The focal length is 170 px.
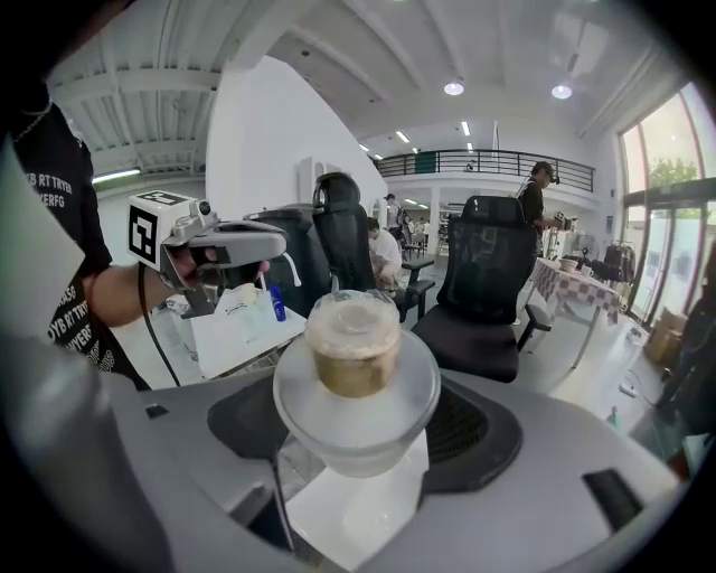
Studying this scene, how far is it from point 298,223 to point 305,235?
0.325ft

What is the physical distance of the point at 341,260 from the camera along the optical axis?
35.64 inches

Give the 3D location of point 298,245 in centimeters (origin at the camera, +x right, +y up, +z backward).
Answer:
(-41.6, 26.7, -108.1)

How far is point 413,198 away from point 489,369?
264.78 inches

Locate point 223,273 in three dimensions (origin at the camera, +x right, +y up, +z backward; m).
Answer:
(-0.188, 0.016, -0.196)

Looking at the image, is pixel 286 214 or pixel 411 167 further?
pixel 411 167

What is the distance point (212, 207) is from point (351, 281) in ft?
3.693

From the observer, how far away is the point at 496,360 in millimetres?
554

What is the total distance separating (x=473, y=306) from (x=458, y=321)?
0.190m

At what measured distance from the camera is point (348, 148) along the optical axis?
2902 mm

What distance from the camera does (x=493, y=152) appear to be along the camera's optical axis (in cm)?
368.6

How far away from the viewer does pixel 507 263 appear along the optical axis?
2.528ft

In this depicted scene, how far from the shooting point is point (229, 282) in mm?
207

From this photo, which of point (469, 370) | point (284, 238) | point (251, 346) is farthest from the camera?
point (251, 346)

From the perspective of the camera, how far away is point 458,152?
14.224ft

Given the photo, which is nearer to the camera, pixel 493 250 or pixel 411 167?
pixel 493 250

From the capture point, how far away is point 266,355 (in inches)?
25.10

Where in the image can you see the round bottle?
[356,346]
